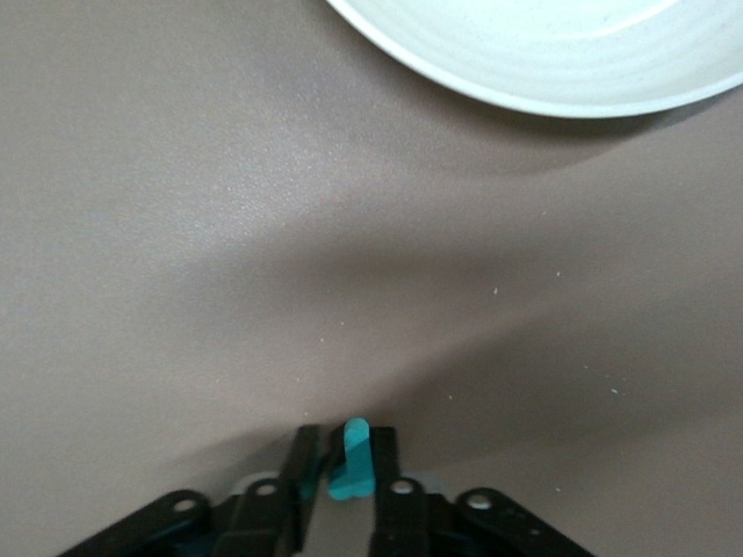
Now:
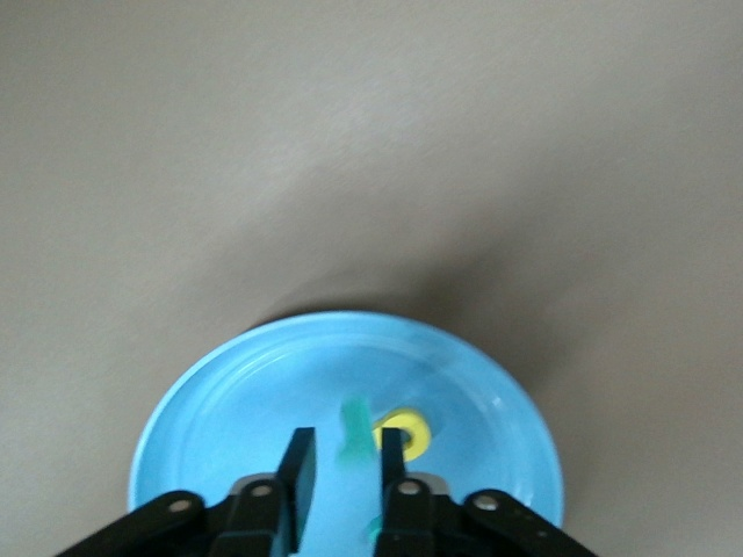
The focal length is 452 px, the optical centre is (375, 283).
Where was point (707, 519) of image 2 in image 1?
out of view
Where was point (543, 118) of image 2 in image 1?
out of view
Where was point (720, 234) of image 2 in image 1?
[45, 463]
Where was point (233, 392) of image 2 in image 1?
out of view
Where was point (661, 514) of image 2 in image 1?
out of view
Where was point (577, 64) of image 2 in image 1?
out of view
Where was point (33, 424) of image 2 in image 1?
out of view
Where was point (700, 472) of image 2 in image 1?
out of view
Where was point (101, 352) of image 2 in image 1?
out of view
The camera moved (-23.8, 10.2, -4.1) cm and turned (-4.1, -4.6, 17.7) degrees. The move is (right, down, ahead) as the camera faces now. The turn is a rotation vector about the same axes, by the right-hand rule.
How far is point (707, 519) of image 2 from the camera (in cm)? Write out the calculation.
In image 1: out of view, so can't triangulate
Depth by eye ≈ 23.4 cm
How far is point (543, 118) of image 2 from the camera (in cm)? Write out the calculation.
In image 1: out of view, so can't triangulate
Depth by eye ≈ 19.6 cm
